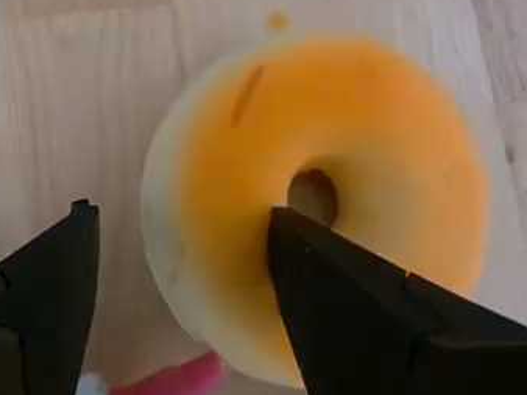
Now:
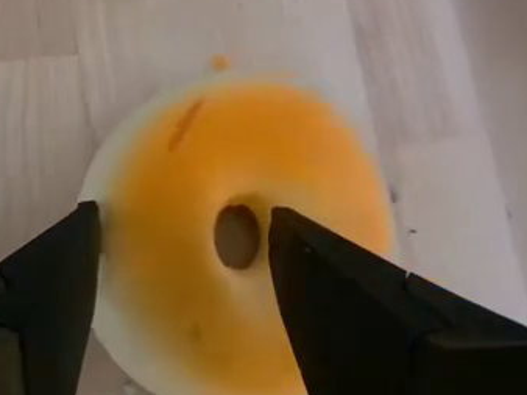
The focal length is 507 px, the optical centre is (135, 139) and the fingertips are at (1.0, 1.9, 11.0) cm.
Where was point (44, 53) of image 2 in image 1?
[137, 3]
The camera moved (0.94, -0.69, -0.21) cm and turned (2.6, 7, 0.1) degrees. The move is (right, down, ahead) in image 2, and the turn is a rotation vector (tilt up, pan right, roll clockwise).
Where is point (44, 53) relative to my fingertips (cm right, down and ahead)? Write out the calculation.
Match in image 1: (137, 3)
Lens distortion: small
Corrected for the turn = (137, 3) rotated by (-2.6, -7, -0.1) degrees = (75, 27)
Shift in x = 75 - 44 = 31 px
Pixels from centre = 75 - 135 = -60 px
Depth = (focal length * move right - pixels from centre * move ahead) / shift = (507 * 0.94 - (-60) * (-0.21)) / 31 = (476.58 - 12.6) / 31 = 463.98 / 31 = 15.0 cm
Right of the camera = (x - centre x) * depth / focal length = (44 - 135) * 15.0 / 507 = -2.7 cm
Down from the camera = (y - centre y) * depth / focal length = (53 - 139) * 15.0 / 507 = -2.5 cm
Offset = (right, down, depth) - fingertips = (-2.7, -2.5, 15.0) - (1.0, 1.9, 11.0) = (-3.7, -4.4, 4.0) cm
Between the fingers? no
